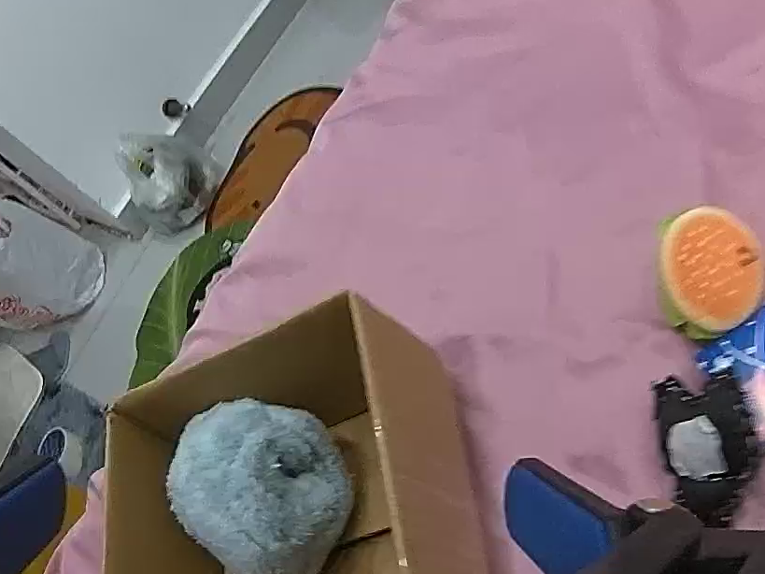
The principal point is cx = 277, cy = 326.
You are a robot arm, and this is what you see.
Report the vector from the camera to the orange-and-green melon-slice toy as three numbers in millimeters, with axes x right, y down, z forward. (183, -10, 257)
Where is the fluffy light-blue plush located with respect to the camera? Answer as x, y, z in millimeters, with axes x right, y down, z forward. (-11, 85, 285)
